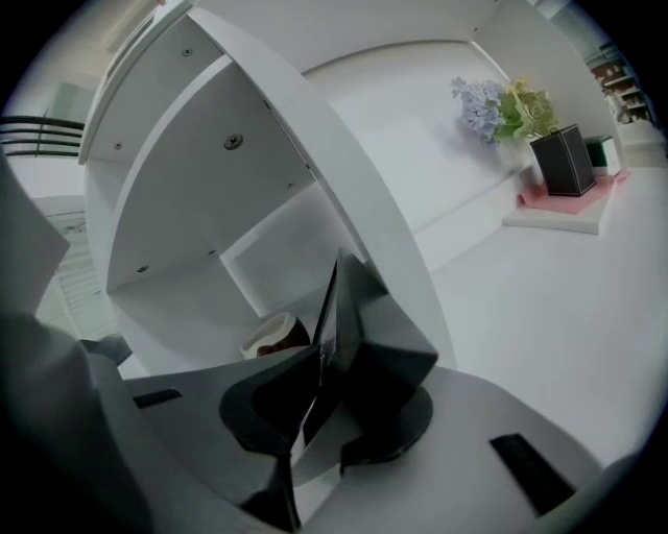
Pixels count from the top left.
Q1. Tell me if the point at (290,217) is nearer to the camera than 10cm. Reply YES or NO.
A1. NO

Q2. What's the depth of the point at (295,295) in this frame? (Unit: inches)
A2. 12.8in

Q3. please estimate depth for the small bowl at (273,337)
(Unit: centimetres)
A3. 18.6cm

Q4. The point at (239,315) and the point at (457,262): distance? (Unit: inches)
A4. 16.8in

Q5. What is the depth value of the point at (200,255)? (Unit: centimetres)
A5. 23.5cm

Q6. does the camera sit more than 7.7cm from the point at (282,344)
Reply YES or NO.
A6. YES

